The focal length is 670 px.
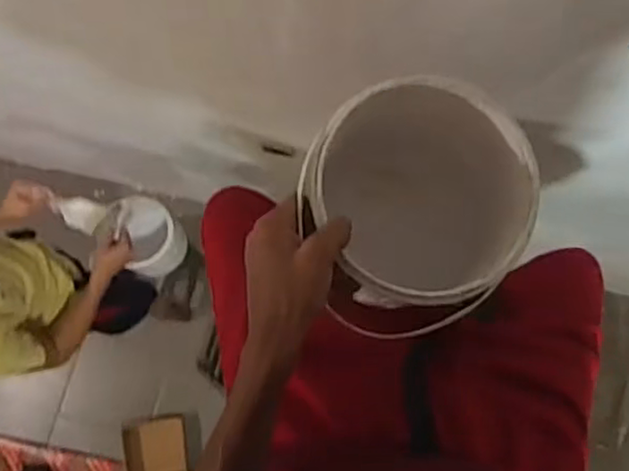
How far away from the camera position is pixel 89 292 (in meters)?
1.605

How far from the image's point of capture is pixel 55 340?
1.578 meters

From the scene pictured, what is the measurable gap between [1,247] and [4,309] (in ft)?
0.970

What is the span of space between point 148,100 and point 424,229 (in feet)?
3.143

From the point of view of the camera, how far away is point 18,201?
1556 mm

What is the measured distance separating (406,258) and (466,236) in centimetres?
6.3

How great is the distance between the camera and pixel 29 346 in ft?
4.942

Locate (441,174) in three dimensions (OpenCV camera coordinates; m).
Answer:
(0.125, -0.060, 0.647)

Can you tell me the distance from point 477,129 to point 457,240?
109 millimetres

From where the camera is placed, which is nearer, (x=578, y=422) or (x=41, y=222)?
(x=578, y=422)

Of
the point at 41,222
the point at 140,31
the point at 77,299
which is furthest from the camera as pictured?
the point at 41,222

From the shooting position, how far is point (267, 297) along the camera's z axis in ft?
1.582

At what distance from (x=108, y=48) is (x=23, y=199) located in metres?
0.481

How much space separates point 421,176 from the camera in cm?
65.7

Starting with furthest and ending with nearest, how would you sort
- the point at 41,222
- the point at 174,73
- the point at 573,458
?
the point at 41,222 → the point at 174,73 → the point at 573,458

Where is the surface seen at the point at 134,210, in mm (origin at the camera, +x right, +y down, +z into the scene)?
(-444, -63, 1756)

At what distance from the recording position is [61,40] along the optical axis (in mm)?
1201

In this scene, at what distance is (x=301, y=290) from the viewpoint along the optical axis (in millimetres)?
475

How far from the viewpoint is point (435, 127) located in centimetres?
64.9

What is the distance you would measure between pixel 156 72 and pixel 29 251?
637mm

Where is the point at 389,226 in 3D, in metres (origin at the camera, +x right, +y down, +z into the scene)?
(0.076, -0.009, 0.667)

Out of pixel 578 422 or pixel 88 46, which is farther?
pixel 88 46

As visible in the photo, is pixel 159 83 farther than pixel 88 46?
Yes
